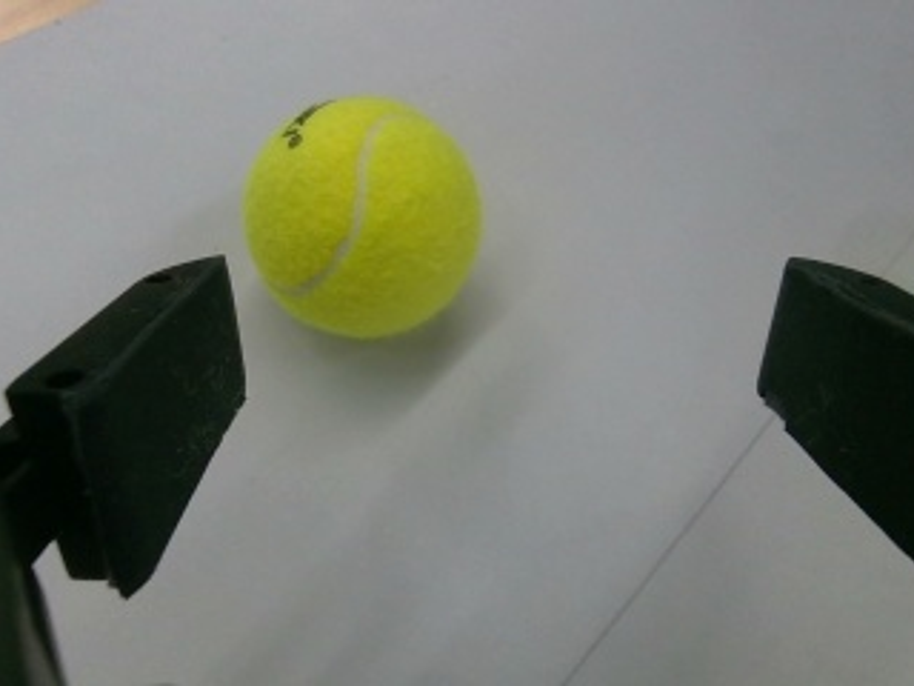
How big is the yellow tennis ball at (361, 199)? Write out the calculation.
Physical size ≈ 6.0 cm
Edges: (361, 98), (361, 335)
Size in pixels = 335 − 98 = 237 px
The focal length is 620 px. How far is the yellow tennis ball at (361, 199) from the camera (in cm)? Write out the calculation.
Depth = focal length × physical size ÷ size in pixels = 620 × 6.0 ÷ 237 = 15.7 cm
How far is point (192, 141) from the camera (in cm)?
22.5
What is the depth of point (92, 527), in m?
0.067
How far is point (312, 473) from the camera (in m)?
0.173
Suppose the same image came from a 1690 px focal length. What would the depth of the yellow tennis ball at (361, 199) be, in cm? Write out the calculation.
Depth = focal length × physical size ÷ size in pixels = 1690 × 6.0 ÷ 237 = 42.8 cm
